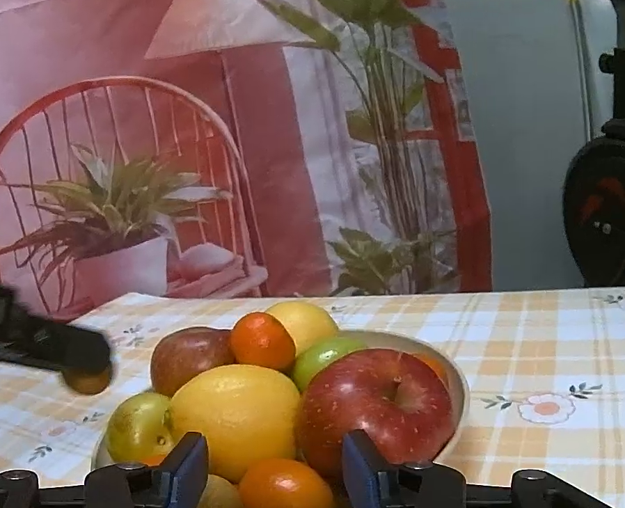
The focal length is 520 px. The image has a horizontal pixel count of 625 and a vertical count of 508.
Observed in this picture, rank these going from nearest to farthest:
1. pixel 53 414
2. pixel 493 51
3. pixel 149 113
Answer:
pixel 53 414 < pixel 149 113 < pixel 493 51

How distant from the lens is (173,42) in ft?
2.366

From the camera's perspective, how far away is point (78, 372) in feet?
0.608

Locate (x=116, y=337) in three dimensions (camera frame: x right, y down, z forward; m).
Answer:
(-0.204, 0.085, 0.511)

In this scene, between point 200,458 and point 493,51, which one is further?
point 493,51

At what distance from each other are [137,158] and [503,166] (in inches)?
44.02

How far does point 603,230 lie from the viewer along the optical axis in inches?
48.57

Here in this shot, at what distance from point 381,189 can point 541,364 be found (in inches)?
25.82

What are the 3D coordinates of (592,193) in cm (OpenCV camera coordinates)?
(75.2, -18.1, 124.8)

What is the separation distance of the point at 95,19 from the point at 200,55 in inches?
6.74

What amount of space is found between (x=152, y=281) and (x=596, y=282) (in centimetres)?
118.4

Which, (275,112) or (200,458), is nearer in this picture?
(200,458)

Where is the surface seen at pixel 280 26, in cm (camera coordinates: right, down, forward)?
(-4.7, -37.7, 80.0)

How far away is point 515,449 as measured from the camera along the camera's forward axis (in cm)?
22.3

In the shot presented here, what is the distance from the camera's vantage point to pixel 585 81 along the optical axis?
56.40 inches

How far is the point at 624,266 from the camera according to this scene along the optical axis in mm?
1181

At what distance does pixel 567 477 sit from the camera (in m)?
0.195

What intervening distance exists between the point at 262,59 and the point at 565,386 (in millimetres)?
689

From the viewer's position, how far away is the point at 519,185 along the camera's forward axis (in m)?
1.474

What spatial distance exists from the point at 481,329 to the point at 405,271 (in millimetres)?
601

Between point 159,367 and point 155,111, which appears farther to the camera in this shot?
point 155,111

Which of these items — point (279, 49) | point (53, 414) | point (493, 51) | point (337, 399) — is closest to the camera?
point (337, 399)

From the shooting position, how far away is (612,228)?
1195 mm
